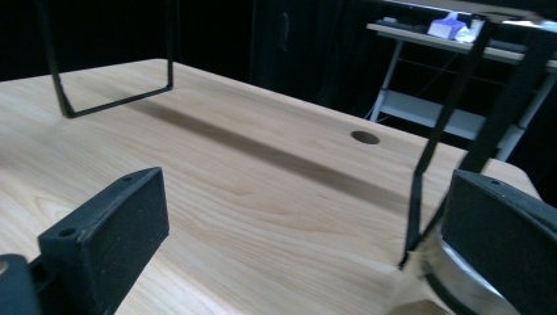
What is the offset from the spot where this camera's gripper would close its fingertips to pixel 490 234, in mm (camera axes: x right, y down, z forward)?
(47, 14, -38)

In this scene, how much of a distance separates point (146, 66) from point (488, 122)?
2.174 feet

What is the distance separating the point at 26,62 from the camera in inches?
42.76

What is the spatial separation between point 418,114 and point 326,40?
2.766 feet

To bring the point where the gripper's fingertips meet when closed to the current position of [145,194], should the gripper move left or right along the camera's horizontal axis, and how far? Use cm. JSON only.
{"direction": "left", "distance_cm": 4.5}

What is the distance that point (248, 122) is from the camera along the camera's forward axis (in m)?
0.462

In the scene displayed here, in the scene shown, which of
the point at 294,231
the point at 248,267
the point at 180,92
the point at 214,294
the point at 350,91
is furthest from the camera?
the point at 350,91

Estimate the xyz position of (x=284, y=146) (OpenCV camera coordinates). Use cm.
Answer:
(0.9, -1.6, 41.2)

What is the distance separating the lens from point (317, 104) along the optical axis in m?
2.255

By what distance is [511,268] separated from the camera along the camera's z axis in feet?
0.223

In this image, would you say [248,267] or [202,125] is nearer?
[248,267]

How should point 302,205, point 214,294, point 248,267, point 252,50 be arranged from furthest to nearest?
point 252,50, point 302,205, point 248,267, point 214,294

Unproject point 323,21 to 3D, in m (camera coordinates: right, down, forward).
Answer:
(0.328, -0.970, 2.031)

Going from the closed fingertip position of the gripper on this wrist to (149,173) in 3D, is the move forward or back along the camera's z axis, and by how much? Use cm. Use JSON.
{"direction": "back", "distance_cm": 3.0}

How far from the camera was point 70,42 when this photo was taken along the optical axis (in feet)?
3.715

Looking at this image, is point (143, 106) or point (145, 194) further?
point (143, 106)

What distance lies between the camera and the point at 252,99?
0.560 meters

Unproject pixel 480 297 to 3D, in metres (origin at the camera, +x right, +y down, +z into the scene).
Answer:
(0.069, 0.048, 0.097)

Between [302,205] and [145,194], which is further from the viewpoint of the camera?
[302,205]

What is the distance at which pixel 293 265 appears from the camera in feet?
0.769

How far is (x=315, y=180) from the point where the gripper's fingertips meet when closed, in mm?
238

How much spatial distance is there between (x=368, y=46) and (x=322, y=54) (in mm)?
332

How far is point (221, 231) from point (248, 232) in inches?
0.97

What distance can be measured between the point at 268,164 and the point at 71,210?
20.7cm

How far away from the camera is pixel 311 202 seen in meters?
0.309

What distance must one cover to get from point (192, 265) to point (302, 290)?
0.087 metres

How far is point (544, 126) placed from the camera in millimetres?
1480
